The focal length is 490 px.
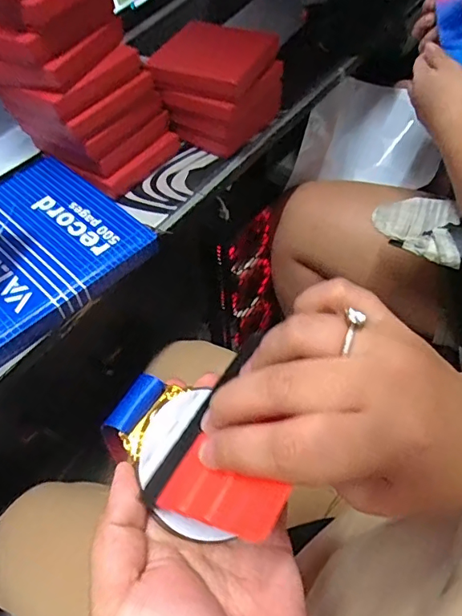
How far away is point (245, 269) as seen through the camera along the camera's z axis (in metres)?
0.854

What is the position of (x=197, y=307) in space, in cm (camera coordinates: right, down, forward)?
(-5.5, -0.1, 80.6)

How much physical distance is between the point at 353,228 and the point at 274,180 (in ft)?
0.585

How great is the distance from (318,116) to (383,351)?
660 mm

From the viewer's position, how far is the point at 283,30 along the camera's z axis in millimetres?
801

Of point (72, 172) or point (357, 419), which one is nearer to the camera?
point (357, 419)

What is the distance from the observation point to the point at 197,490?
194 millimetres

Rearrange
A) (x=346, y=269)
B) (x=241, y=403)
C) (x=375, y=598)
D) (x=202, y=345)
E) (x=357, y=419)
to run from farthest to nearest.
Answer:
(x=346, y=269), (x=202, y=345), (x=375, y=598), (x=241, y=403), (x=357, y=419)

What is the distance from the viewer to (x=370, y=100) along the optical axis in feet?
2.737

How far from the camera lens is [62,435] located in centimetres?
56.1

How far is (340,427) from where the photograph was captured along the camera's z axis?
6.66 inches

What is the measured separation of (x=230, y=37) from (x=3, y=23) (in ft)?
0.790

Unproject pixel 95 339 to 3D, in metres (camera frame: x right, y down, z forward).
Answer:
(-0.165, 0.038, 0.595)

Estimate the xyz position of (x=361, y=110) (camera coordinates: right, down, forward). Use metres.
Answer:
(0.223, -0.338, 0.839)

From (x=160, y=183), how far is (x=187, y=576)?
1.438 feet

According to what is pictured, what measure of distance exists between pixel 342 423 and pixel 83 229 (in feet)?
1.211

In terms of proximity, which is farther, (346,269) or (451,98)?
(346,269)

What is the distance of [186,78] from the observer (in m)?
0.514

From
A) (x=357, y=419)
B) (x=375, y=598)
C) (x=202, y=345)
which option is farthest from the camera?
(x=202, y=345)

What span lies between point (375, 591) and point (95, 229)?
37.1 centimetres

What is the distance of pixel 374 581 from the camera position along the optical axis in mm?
296

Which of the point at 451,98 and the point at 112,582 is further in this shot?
the point at 451,98

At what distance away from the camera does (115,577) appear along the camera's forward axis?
0.613 ft
